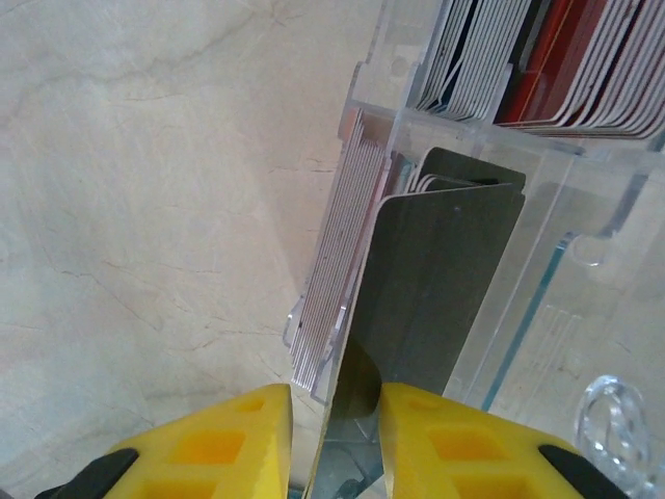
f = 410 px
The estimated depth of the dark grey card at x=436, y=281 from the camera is 3.8 in.
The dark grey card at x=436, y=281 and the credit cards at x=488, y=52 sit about 2.0 in from each other.
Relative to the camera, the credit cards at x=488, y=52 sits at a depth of 3.3 in.
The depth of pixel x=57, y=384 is 11.5 in.
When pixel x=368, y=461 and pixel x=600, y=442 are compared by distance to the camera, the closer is pixel x=368, y=461.
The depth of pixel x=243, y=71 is 7.4 in.
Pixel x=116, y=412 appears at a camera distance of 10.7 in.
